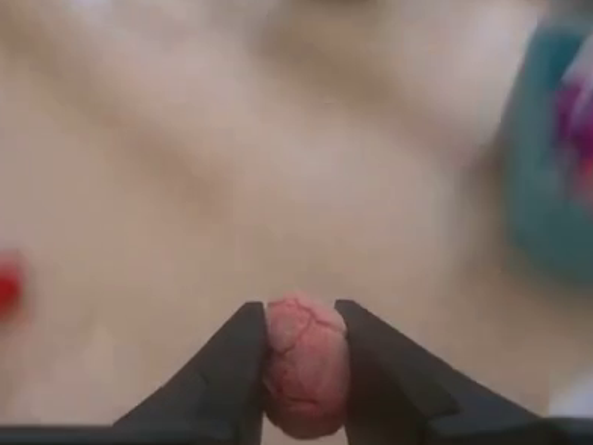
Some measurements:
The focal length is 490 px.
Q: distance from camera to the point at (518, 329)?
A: 228 millimeters
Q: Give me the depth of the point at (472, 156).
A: 306 millimeters
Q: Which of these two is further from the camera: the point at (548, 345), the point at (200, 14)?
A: the point at (200, 14)
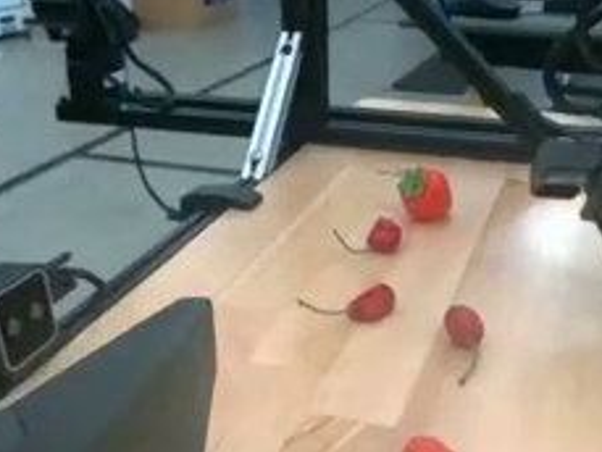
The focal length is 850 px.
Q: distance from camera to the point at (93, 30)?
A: 850 millimeters
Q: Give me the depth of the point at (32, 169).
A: 3188 millimeters
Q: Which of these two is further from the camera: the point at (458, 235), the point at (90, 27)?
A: the point at (90, 27)
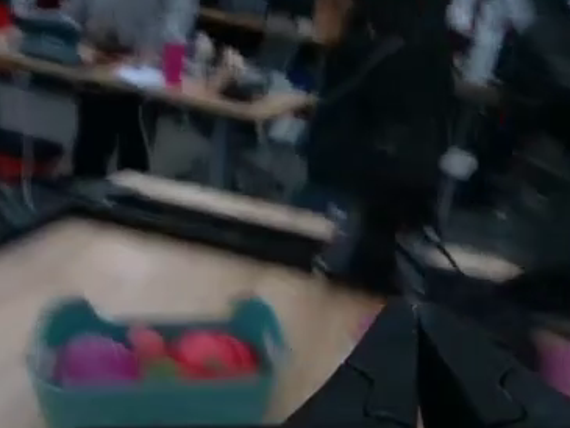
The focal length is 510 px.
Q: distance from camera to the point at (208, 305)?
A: 499 millimeters
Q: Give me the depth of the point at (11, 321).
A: 444 millimeters
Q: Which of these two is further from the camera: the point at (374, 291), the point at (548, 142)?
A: the point at (374, 291)
